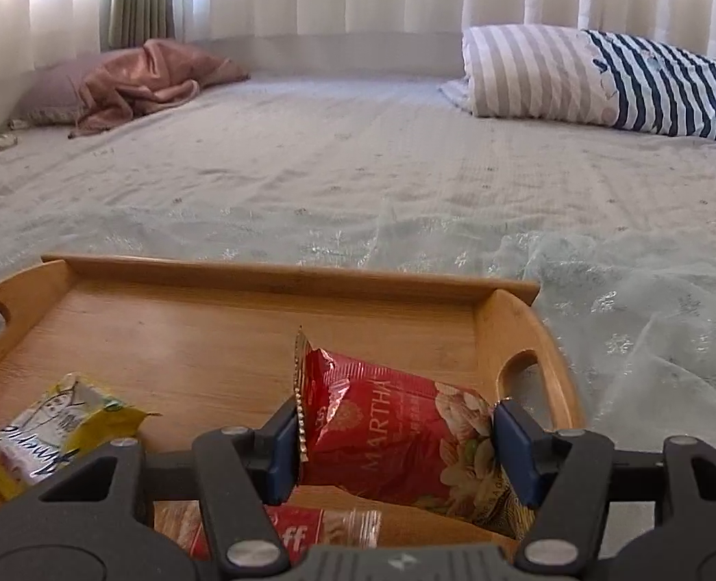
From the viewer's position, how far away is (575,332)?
0.959 feet

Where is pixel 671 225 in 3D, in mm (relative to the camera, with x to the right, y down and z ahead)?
(345, -72, 488)

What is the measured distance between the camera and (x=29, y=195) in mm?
582

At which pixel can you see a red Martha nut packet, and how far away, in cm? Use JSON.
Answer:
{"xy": [403, 435], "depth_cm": 12.5}

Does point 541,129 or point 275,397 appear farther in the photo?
point 541,129

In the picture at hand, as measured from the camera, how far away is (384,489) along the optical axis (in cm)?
12.4

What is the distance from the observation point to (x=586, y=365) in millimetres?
265

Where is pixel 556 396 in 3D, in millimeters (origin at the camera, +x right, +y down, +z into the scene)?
(85, 46, 206)

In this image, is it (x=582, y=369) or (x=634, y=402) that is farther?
(x=582, y=369)

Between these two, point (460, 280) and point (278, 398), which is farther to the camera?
point (460, 280)

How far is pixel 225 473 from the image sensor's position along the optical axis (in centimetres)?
7.9

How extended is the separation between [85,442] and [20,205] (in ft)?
1.645

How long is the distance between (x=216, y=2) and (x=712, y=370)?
1721 millimetres

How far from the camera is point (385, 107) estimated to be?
997mm

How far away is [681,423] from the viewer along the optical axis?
215 millimetres

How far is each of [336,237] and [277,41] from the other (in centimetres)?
134.4

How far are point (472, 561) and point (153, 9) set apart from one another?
1.756 meters

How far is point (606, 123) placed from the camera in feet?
3.063
